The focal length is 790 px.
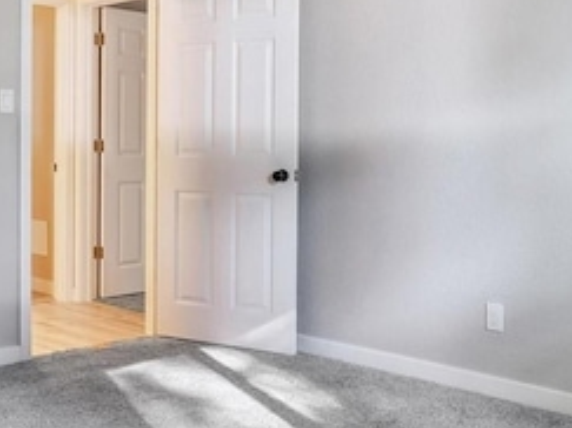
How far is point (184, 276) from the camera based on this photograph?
174 inches

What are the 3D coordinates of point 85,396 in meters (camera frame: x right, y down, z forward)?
(-0.86, 0.77, 3.35)

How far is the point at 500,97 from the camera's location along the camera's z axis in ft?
11.3

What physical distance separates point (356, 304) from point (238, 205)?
81 cm

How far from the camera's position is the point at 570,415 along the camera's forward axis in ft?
10.8

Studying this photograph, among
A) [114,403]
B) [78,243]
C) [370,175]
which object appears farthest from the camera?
[78,243]

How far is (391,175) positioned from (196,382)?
134 centimetres

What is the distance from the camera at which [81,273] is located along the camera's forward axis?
557cm

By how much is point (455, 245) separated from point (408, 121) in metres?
0.62

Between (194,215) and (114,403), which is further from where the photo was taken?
(194,215)

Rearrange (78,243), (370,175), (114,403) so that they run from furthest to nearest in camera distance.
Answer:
(78,243), (370,175), (114,403)

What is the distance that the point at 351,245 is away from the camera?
13.1 feet

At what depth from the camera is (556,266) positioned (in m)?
3.32

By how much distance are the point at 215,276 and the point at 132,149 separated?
1782mm

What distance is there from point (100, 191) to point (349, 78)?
2.34 meters

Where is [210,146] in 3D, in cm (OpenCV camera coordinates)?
(-42, -37, 428)

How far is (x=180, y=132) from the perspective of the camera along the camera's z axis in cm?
437

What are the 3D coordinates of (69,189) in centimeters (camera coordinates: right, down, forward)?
(-156, -18, 555)

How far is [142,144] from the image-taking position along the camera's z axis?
18.9 ft

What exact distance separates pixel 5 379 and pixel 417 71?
2379 millimetres

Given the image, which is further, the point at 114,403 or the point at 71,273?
the point at 71,273

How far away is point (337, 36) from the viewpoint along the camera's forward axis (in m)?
4.00
